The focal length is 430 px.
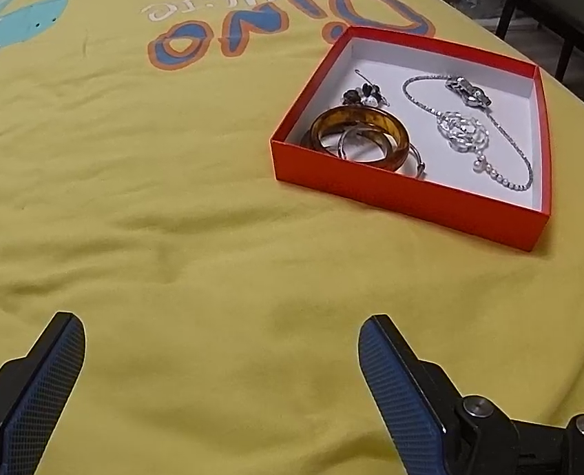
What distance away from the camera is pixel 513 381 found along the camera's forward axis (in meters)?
0.208

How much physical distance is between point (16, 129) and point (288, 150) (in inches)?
12.05

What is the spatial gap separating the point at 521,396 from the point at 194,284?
8.21 inches

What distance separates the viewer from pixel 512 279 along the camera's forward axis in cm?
24.8

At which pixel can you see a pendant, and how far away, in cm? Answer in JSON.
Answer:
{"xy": [463, 129], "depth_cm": 34.4}

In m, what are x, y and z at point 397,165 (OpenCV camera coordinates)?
(0.077, -0.050, 0.295)

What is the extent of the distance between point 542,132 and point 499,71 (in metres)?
0.103

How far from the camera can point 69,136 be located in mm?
358

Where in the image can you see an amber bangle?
[360, 136]

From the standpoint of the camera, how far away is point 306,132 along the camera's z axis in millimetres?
343

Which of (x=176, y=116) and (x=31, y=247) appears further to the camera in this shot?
(x=176, y=116)

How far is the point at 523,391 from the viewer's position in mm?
204

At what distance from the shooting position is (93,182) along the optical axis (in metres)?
0.317

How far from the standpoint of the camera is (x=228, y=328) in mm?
236

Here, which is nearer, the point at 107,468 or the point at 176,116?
the point at 107,468

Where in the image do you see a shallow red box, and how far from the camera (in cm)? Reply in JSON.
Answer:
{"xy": [405, 187], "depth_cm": 27.3}

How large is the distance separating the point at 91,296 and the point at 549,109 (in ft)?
1.465

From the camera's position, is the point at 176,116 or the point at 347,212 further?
the point at 176,116

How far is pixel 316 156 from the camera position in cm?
28.9

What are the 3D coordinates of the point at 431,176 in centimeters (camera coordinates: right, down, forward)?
(10.9, -4.5, 31.4)
